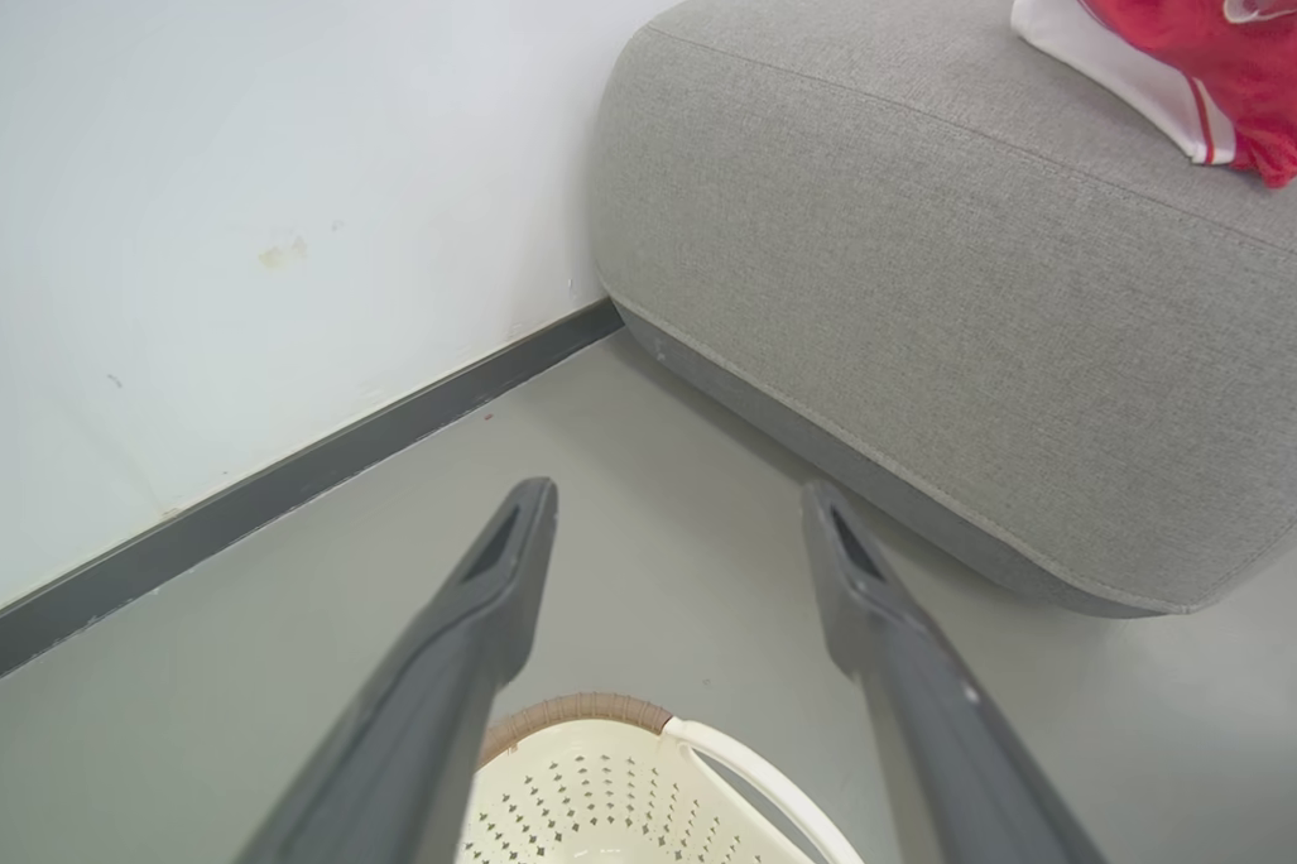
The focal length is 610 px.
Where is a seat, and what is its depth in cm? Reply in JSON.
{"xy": [935, 311], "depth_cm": 36.1}
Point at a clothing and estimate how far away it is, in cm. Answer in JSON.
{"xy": [1238, 72], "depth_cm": 25.7}
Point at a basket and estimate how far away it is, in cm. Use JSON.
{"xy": [568, 709], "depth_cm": 29.0}
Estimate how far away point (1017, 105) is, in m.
0.324
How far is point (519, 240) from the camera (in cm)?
56.6
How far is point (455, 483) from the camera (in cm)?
56.5
